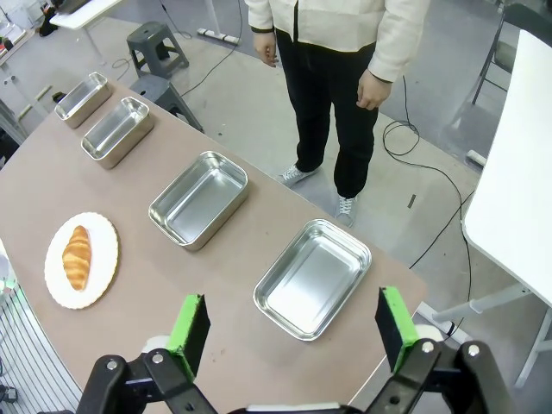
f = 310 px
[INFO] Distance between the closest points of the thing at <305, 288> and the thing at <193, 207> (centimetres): 12.4
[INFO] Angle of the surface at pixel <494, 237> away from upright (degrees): 90
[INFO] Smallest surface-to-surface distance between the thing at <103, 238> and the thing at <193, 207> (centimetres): 9.2
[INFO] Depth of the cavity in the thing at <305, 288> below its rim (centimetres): 4.9
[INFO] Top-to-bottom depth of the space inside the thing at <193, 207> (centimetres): 5.2
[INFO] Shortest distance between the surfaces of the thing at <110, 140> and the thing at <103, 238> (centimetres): 11.3
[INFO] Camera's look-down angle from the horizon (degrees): 63
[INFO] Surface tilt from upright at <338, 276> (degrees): 88
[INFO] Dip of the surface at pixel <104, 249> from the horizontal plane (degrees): 6
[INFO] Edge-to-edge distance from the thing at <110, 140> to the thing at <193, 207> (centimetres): 19.0
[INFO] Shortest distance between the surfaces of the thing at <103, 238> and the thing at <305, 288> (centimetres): 29.8
